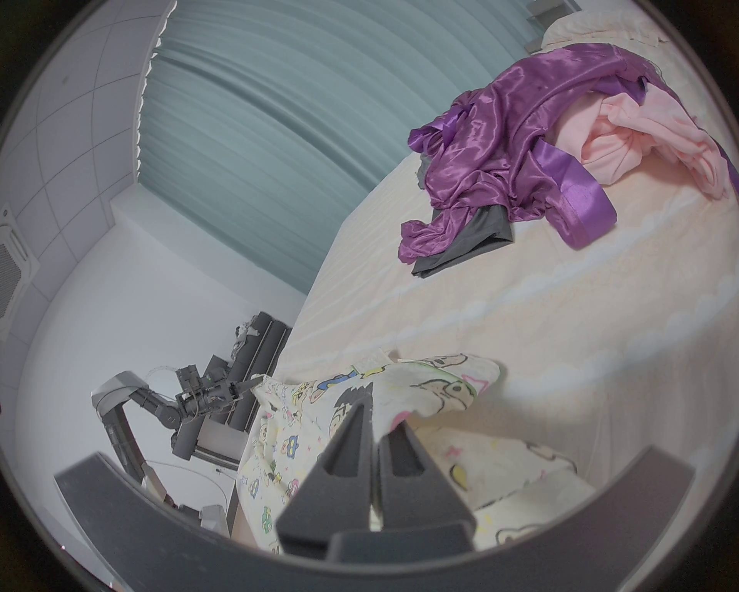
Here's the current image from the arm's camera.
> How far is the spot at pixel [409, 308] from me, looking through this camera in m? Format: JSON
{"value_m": 0.248}
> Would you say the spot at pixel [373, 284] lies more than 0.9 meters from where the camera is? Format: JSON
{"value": false}
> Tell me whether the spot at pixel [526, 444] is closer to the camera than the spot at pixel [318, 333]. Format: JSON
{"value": true}
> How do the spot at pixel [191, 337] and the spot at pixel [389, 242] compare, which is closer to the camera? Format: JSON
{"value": "spot at pixel [389, 242]"}
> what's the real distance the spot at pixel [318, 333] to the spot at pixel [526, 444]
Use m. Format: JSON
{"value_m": 0.445}
